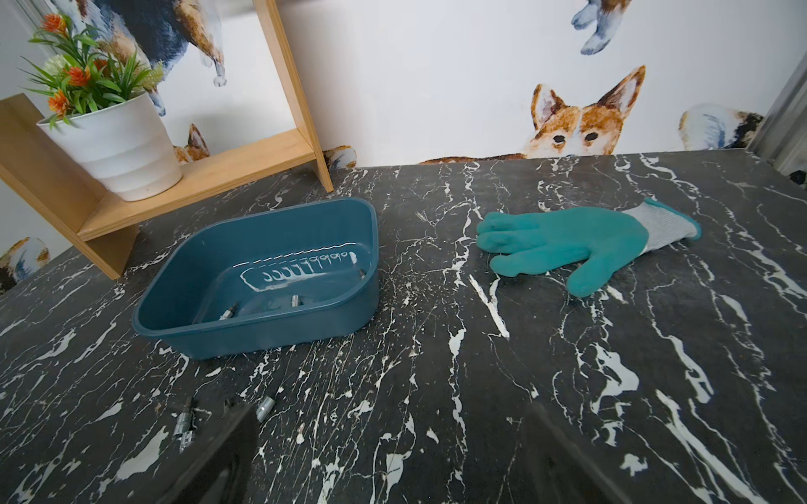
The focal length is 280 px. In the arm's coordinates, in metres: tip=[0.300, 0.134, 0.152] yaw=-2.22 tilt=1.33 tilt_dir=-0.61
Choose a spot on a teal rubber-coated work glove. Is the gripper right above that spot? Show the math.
Teal rubber-coated work glove: pixel (595, 235)
Going straight down, the gripper lands: below the image
Offset right in the image: about 0.206 m
Offset up in the image: about 0.210 m
Image right, in the arm's axes = (cos(yaw), sin(yaw)) = (cos(-2.22), sin(-2.22)) = (-0.605, -0.797)
Image up, in the arm's axes = (-sin(yaw), cos(yaw)) = (0.797, -0.605)
Move = offset right * image right + offset up * image up = 0.206 * (-0.605, -0.797) + 0.210 * (0.797, -0.605) = (0.043, -0.291) m
New position = tip + move = (0.300, 0.134) + (0.043, -0.291) = (0.343, -0.157) m
Length of the move = sqrt(0.043^2 + (-0.291)^2) = 0.294 m
Lined up (within 0.02 m)? 0.294 >= 0.02, so no
